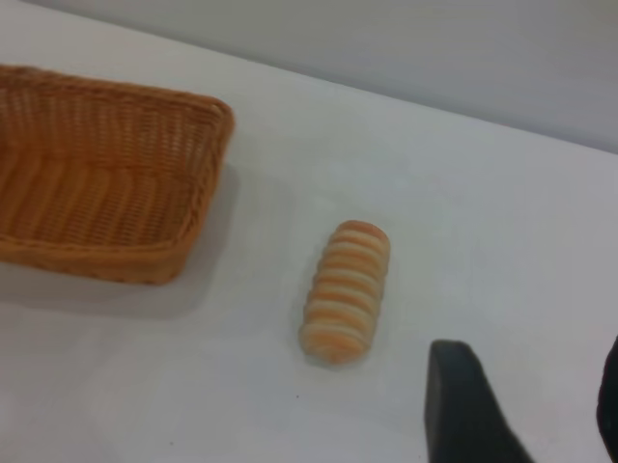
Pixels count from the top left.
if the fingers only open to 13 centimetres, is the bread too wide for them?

No

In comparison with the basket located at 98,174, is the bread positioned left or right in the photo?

Right

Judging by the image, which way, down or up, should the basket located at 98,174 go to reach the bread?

Down

